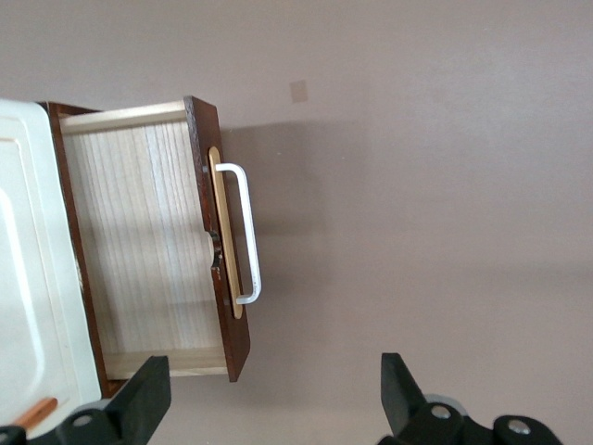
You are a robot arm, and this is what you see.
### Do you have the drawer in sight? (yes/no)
Yes

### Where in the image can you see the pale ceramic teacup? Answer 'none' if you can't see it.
none

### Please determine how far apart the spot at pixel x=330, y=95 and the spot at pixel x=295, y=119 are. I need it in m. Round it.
0.06

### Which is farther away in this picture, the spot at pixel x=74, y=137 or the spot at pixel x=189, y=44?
spot at pixel x=189, y=44

